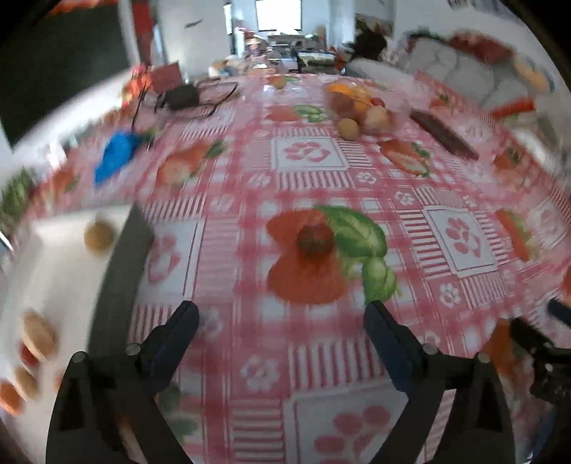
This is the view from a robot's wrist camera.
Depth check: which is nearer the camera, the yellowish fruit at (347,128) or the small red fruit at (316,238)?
The small red fruit, I think.
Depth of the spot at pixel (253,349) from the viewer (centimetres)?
It's 10.5 centimetres away.
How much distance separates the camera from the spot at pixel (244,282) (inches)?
Approximately 5.1 inches.
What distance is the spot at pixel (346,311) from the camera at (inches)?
I'd estimate 4.6 inches.
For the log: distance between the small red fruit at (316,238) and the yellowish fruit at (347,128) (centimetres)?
16.4 centimetres
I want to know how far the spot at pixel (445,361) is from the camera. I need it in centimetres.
The camera is 5.2 centimetres from the spot at pixel (445,361).
